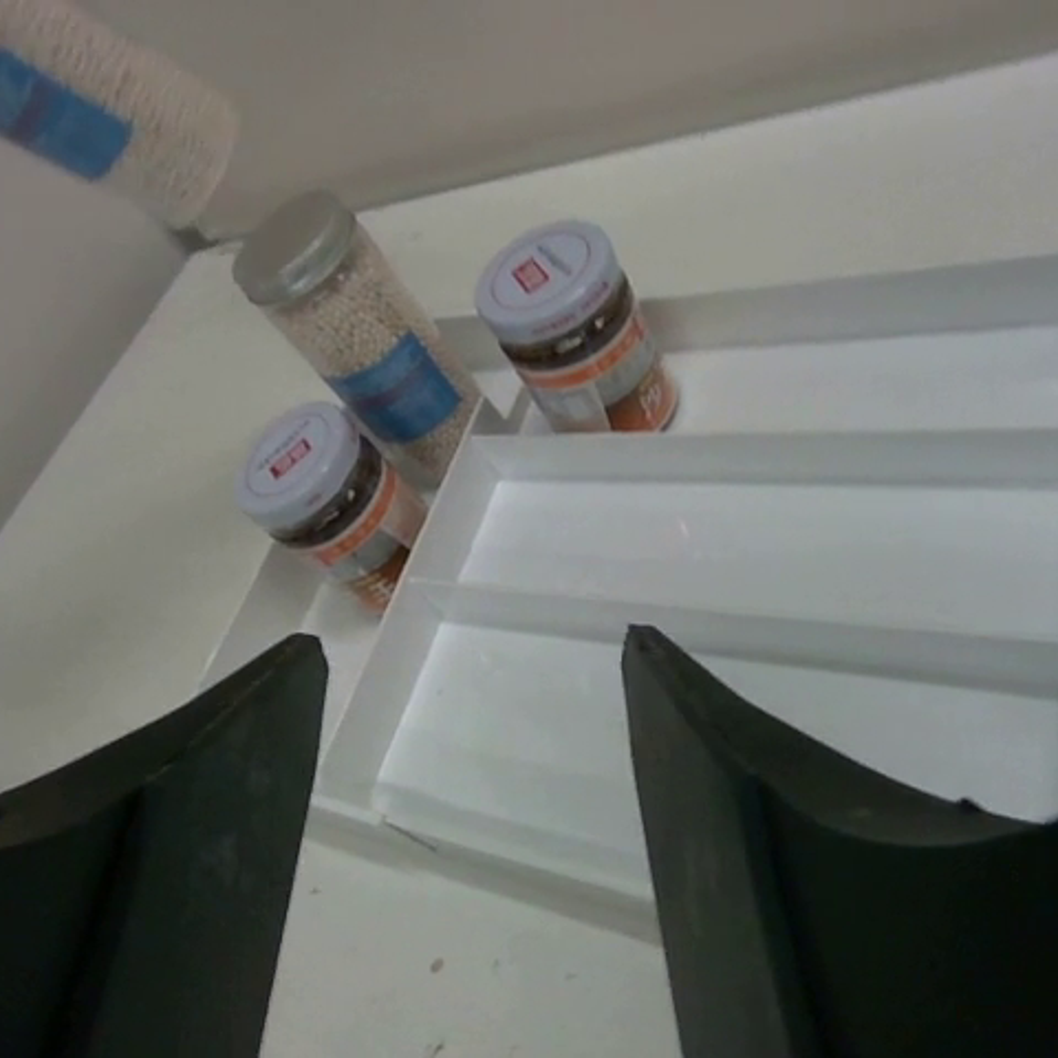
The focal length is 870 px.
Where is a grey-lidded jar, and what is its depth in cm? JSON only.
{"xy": [309, 263], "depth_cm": 35.7}
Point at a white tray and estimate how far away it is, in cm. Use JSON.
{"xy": [867, 523], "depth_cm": 33.5}
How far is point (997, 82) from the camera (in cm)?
44.1
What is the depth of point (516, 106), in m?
0.61
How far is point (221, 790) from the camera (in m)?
0.10
